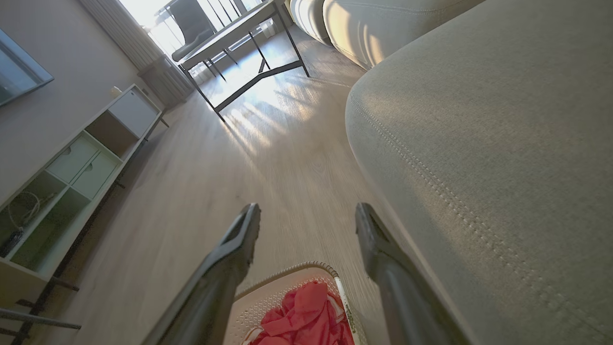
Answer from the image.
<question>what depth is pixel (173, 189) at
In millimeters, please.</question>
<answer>1401 millimeters.</answer>
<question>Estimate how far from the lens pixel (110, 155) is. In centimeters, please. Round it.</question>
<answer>171 centimeters.</answer>
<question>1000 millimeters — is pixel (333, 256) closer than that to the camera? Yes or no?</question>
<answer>Yes.</answer>
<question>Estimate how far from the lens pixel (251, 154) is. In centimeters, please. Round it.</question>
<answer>121 centimeters.</answer>
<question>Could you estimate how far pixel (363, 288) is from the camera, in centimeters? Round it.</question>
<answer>52 centimeters.</answer>
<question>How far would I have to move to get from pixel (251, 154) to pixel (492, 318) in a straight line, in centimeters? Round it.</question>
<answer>113 centimeters.</answer>
